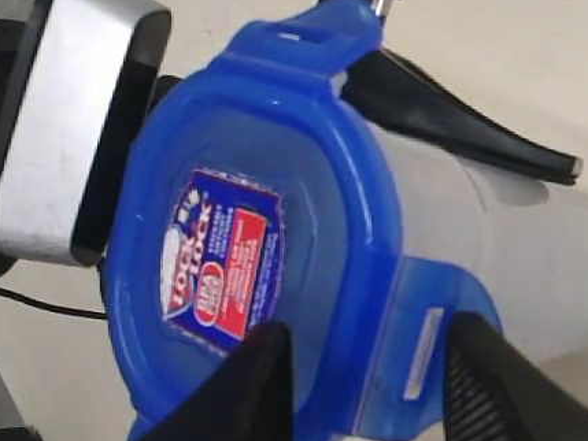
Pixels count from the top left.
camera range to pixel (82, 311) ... 499 mm.
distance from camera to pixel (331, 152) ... 120 mm.
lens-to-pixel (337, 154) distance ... 119 mm.
